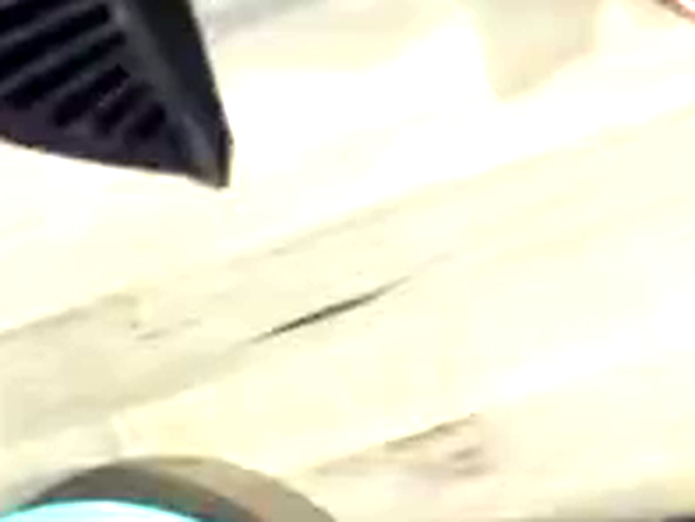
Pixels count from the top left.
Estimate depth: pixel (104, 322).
51.9 centimeters
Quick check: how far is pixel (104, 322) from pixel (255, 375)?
6.1 centimeters
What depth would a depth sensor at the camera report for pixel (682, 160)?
47.5 centimeters
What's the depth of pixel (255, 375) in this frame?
51.7 centimeters
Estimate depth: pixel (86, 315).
51.9 centimeters
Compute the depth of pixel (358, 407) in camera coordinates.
51.6 centimeters
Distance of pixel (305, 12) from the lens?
47.9 centimeters
